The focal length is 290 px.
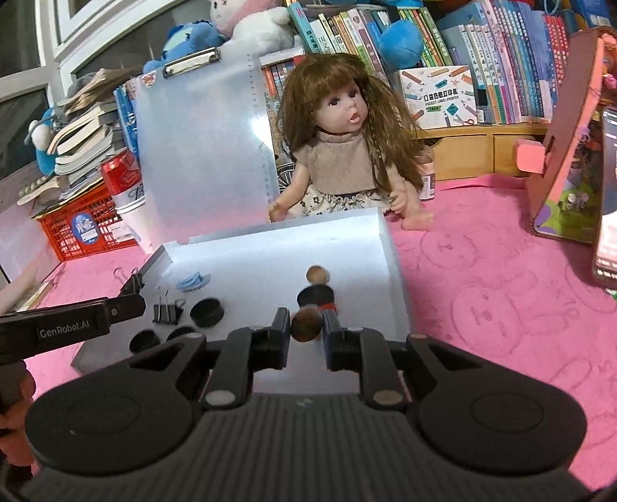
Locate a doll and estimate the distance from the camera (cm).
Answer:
[343, 155], 34.6 cm

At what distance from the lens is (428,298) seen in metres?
0.234

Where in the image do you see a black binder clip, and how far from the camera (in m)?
(167, 312), 0.271 m

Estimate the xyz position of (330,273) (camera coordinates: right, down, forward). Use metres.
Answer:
(0.025, 0.028, 0.288)

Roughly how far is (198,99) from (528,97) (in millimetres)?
568

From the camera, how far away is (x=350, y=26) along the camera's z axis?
1.203ft

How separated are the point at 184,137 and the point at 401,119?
0.323 meters

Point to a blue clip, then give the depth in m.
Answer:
[192,281], 0.316 m

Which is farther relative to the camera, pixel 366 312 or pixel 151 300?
pixel 151 300

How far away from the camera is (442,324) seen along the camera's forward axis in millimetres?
206

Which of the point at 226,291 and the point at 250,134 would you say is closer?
the point at 226,291

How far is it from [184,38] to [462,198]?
547 millimetres

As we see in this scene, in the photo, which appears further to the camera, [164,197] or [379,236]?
[164,197]

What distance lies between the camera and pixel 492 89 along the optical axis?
0.337 metres

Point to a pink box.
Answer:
(567, 147)

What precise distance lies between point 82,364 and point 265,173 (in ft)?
1.101

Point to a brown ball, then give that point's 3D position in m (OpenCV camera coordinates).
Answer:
(305, 327), at (0.000, 0.040, 0.136)

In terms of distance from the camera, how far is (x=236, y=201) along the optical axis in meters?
0.408

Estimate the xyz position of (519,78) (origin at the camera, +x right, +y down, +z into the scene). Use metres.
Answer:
(0.370, -0.290, 0.328)

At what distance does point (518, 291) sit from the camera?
0.204m

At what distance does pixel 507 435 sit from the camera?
36mm

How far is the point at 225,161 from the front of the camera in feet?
1.320
